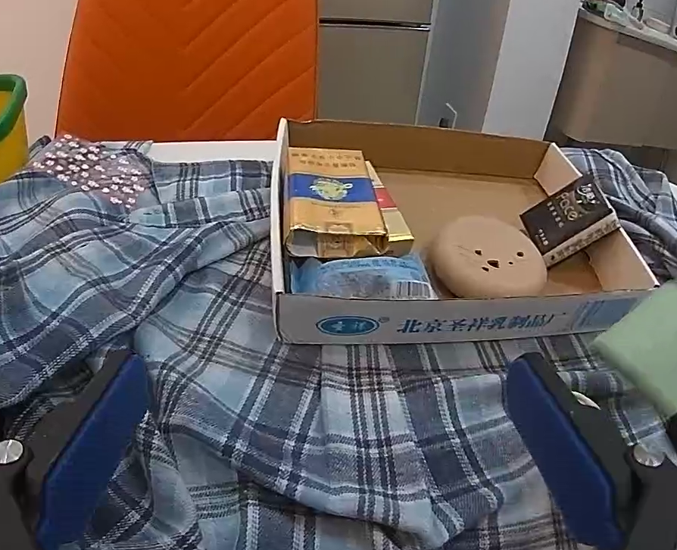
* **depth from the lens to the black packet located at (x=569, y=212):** 29.9 centimetres
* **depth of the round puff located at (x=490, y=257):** 28.9 centimetres
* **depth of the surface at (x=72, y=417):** 8.0 centimetres
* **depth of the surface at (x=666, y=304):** 17.4 centimetres
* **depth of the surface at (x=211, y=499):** 17.7 centimetres
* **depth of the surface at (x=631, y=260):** 27.3 centimetres
